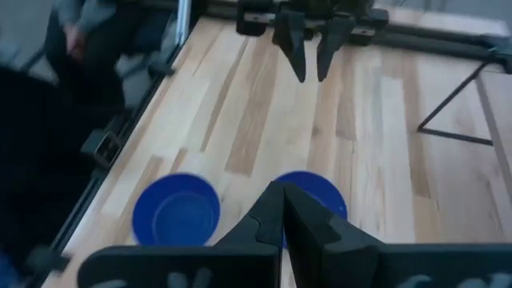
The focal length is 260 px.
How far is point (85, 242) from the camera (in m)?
0.372
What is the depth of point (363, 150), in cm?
46.5
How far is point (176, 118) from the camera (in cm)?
49.5
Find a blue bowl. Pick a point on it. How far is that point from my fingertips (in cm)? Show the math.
Where the fingertips would meet: pixel (282, 190), depth: about 10.9 cm
Blue bowl: pixel (317, 186), depth: about 39.7 cm
Ahead = object depth - fingertip depth = 39.7 - 10.9 = 28.8 cm
Right of the fingertips: about 8.1 cm
Down from the fingertips: about 4.3 cm
Distance = sqrt(ahead^2 + right^2 + down^2) = sqrt(28.8^2 + 8.1^2 + 4.3^2) = 30.2 cm
